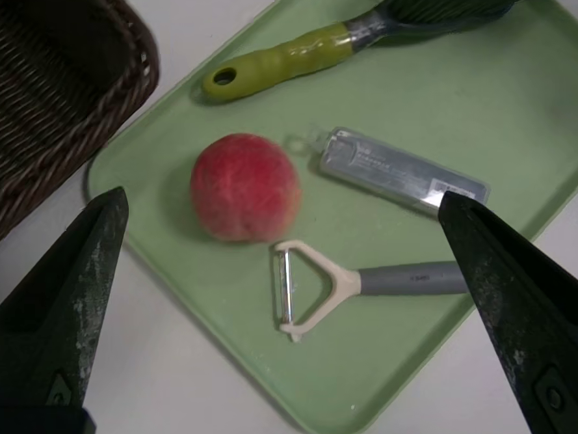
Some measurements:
<question>What distance is pixel x=400, y=75 from the camera at?</question>
<answer>Approximately 34.5 cm</answer>
<question>Estimate the distance that separates pixel x=469, y=313 and pixel x=536, y=417.</question>
<answer>Approximately 24.3 cm</answer>
<question>I want to know how far pixel x=546, y=336 is from the camera.</question>
<answer>Approximately 8.2 cm</answer>
